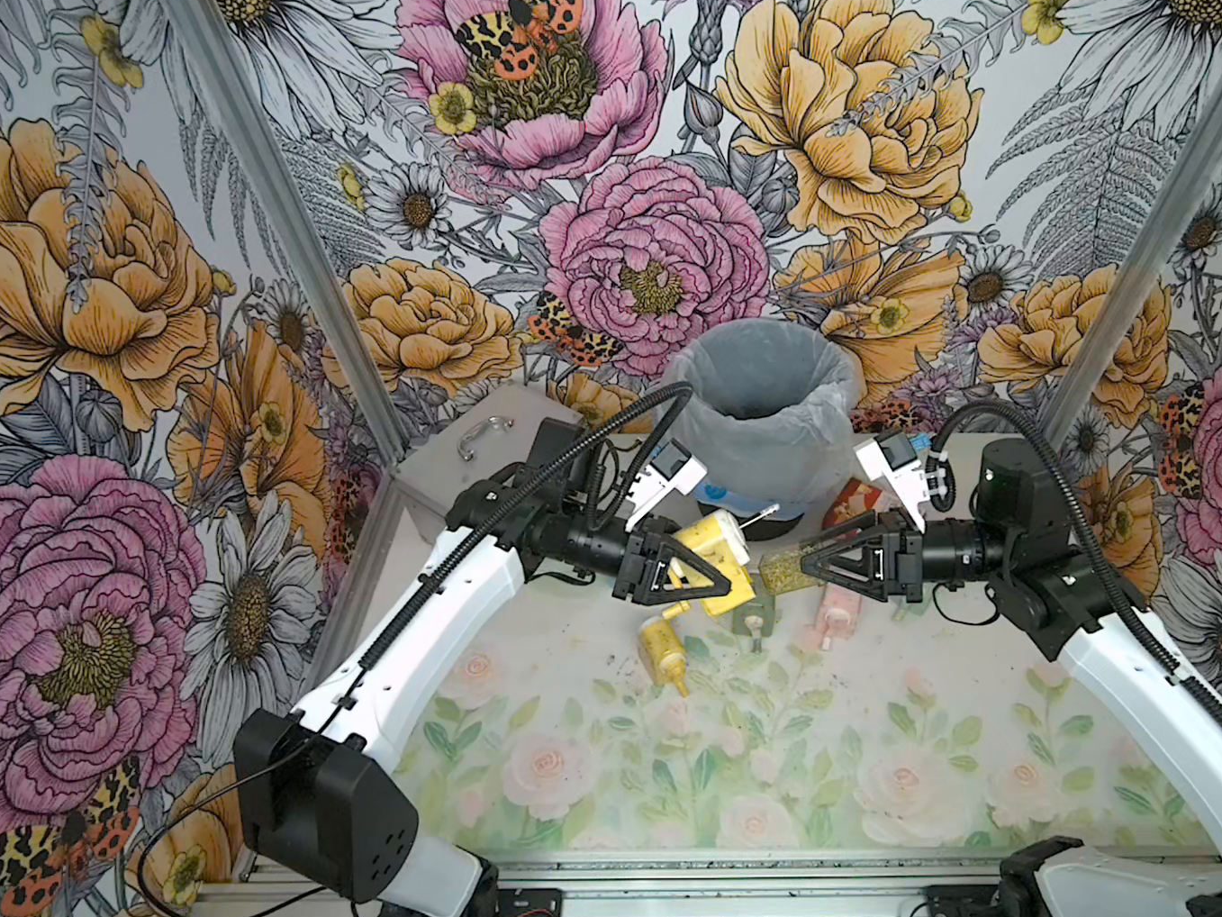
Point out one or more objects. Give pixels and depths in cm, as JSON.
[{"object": "yellow pencil sharpener", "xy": [664, 653], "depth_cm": 88.3}]
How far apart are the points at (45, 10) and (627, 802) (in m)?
0.96
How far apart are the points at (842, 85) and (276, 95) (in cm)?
69.3
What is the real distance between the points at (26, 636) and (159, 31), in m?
0.63
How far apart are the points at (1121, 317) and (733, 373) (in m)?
0.60
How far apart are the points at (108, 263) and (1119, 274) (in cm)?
126.0
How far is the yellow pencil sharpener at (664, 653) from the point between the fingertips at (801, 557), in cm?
31.3
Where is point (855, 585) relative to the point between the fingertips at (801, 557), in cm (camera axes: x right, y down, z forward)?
4.2, 2.2, -3.9
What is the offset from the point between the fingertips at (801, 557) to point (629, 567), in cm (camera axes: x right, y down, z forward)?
-15.9, 0.7, -3.6
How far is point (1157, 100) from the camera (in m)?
0.85
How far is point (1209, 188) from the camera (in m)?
0.89
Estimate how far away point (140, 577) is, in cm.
70.0
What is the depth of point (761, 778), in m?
0.86
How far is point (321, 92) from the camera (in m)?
0.84
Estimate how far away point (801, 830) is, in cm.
82.6
